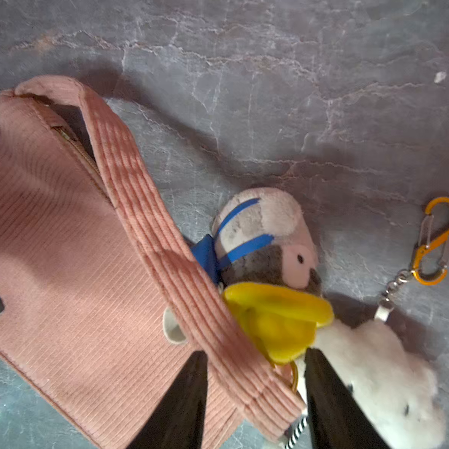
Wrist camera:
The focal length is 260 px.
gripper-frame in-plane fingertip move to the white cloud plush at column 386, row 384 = 0.076 metres to the right and 0.056 metres down
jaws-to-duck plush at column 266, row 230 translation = 0.006 metres to the right, 0.028 metres up and 0.046 metres forward
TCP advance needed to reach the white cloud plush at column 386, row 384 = 0.030 metres
